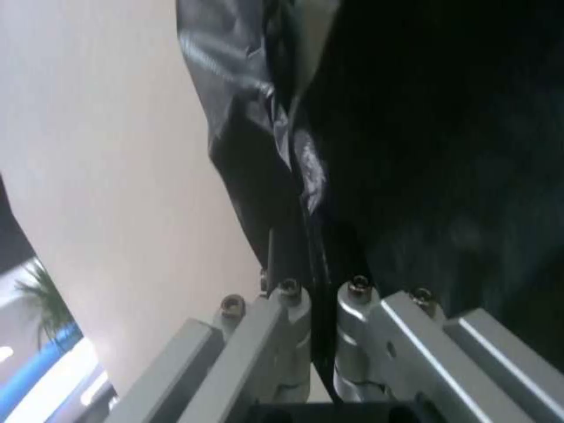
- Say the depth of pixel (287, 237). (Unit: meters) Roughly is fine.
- 0.12m
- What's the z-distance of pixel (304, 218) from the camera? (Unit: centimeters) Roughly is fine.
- 12cm
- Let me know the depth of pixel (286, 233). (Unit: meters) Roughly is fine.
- 0.12m
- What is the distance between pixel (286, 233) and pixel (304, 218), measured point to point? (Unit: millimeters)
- 10mm
